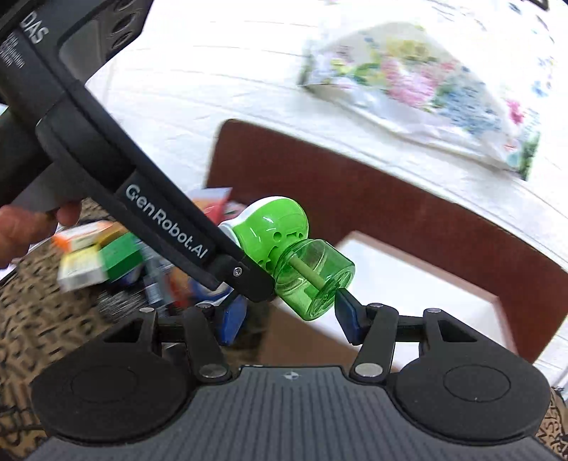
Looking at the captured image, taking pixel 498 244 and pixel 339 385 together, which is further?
pixel 498 244

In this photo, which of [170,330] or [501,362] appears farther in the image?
[170,330]

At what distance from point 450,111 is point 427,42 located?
121 mm

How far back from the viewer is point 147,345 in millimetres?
61

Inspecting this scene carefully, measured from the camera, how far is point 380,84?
39.3 centimetres

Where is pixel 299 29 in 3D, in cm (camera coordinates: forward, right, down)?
(44.4, 1.6, -42.1)

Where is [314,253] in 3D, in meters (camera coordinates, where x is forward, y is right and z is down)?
(0.136, 0.012, 0.012)

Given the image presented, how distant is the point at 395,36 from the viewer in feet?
1.052

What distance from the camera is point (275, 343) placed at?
9.96 inches

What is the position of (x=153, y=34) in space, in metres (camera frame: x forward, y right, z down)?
(0.600, -0.451, -0.637)

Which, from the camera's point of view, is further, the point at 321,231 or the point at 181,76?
the point at 181,76

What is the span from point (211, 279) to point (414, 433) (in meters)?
0.077

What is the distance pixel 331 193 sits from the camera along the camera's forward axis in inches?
18.74

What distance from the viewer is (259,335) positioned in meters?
0.341

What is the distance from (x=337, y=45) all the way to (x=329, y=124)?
0.155m

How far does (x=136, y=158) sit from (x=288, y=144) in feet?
1.510

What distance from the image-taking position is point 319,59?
391 mm

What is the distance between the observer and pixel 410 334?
8.7 centimetres

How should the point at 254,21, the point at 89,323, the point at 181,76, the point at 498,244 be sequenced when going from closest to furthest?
the point at 89,323
the point at 498,244
the point at 254,21
the point at 181,76

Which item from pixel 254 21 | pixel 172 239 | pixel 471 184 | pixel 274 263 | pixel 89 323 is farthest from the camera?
pixel 254 21

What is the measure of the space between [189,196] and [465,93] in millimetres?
498

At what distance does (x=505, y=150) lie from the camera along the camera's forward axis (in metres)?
0.304

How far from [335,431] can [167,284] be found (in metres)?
0.327
